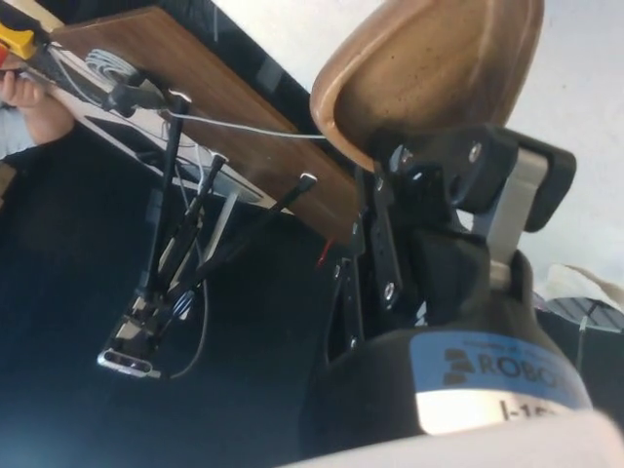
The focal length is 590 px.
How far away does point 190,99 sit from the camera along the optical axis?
3.156ft

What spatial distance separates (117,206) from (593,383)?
6.212 ft

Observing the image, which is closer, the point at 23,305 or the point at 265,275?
the point at 265,275

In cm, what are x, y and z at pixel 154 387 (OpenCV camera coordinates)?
(-47.6, 42.7, 178.1)

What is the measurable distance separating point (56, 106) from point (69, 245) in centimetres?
113.5

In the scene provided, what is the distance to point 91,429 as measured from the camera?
190.4 cm

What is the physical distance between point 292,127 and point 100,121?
0.837 m

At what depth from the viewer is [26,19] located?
3.294ft

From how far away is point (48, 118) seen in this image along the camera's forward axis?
1.511 meters

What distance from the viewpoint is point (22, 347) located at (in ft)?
7.938

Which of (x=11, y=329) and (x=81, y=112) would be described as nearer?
(x=81, y=112)

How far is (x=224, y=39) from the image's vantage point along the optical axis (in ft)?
2.515

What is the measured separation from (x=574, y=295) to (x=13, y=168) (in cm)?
296.5

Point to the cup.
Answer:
(429, 72)

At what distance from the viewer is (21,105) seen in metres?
1.304

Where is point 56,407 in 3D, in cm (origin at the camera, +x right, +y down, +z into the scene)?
(-90.0, 56.7, 208.6)

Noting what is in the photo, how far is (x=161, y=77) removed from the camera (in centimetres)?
93.3

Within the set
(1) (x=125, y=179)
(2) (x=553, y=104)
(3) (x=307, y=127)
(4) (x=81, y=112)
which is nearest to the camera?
(2) (x=553, y=104)
